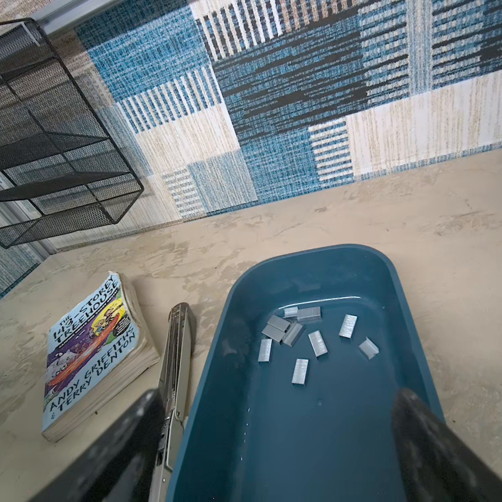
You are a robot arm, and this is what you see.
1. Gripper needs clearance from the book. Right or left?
right
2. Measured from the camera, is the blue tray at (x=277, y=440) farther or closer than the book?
closer
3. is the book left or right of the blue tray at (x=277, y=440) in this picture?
left
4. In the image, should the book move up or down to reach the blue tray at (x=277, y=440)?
down
